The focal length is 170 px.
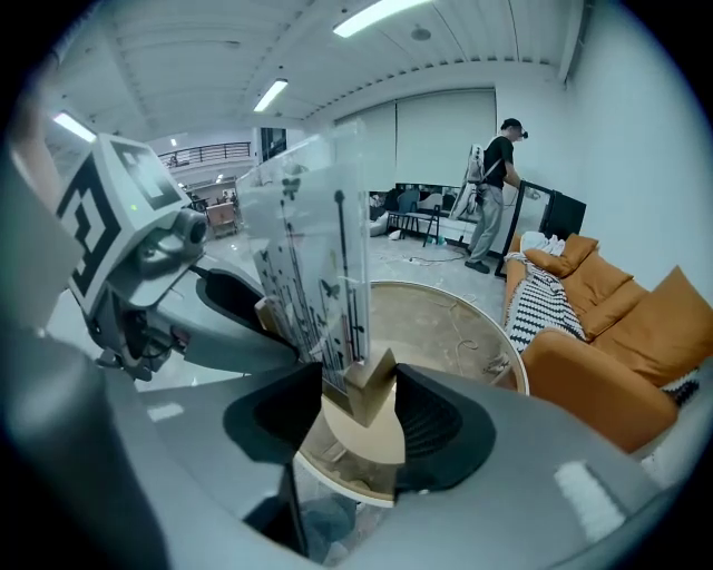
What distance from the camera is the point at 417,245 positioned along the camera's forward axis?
95.20 inches

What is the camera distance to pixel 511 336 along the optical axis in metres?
0.461

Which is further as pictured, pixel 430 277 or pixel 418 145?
pixel 418 145

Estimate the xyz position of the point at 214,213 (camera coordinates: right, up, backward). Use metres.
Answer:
(-3.214, 1.544, -2.903)

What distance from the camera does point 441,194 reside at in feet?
7.871

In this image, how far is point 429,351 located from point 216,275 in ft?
2.187

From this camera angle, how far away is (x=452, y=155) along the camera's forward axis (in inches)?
79.54

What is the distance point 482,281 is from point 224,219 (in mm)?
4853

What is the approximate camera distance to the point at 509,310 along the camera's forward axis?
0.606 metres

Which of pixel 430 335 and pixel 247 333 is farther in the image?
pixel 430 335

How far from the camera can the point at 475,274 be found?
1.597 m

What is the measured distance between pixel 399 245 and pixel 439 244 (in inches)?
27.59

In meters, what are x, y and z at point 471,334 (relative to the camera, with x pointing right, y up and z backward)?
(0.355, -0.164, -0.460)

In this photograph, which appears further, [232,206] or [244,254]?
[232,206]

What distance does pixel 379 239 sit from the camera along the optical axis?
8.567 ft

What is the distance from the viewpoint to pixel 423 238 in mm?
2742

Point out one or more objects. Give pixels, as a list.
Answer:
- panel (319, 244)
- orange sofa (625, 344)

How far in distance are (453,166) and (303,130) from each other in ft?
13.874
